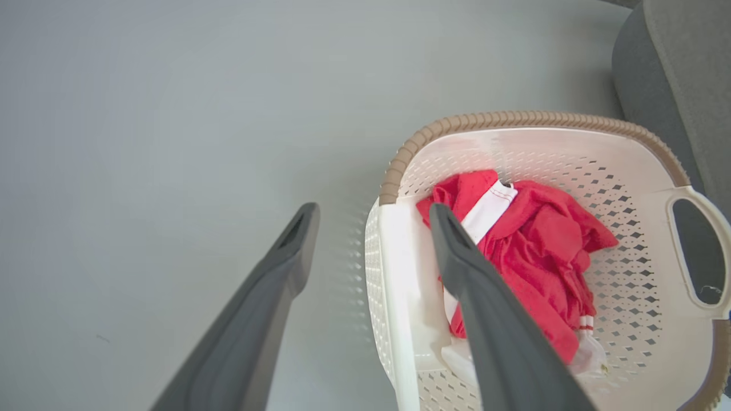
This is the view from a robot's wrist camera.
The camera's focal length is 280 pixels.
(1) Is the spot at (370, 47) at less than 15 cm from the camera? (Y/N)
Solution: N
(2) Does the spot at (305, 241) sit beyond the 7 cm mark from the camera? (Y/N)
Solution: Y
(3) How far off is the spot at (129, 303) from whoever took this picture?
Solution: 25.4 cm
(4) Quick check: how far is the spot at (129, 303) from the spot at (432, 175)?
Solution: 30.6 cm
